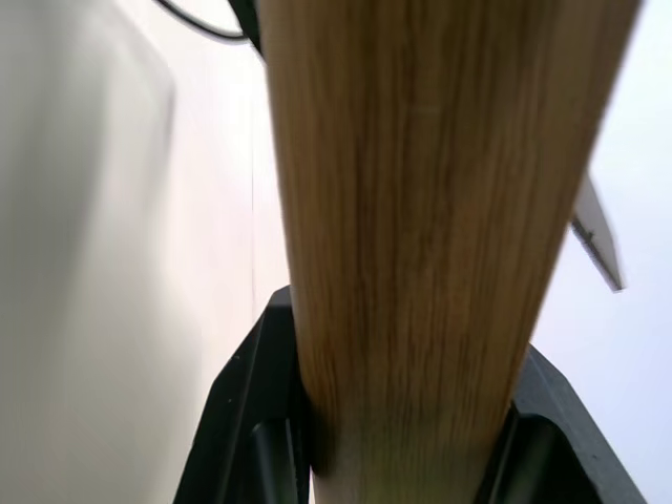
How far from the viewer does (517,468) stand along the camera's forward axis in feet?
0.200

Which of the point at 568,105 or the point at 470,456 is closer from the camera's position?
the point at 568,105

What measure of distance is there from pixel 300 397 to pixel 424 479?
0.078 feet

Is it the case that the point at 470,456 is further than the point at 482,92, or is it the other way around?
the point at 470,456

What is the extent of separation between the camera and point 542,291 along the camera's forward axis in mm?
52

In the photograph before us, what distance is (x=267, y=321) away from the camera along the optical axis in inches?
2.88

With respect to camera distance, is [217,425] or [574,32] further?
[217,425]

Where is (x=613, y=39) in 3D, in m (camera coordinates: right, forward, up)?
(0.026, 0.037, 0.019)

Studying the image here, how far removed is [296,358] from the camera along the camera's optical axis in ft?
0.217

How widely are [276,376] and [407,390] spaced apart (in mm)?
20

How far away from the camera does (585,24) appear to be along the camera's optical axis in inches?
1.44

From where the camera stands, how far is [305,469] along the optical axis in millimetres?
64

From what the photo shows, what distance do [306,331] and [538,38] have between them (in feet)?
0.139

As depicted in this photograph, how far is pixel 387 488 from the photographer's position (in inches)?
2.63

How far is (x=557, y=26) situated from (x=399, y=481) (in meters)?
0.064

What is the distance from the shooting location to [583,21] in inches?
1.43

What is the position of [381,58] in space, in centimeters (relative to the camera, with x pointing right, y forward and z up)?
(0.5, 3.9, 1.8)

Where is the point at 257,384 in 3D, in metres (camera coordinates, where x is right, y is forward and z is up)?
(-0.011, 0.061, -0.020)

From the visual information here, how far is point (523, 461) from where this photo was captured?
60 millimetres
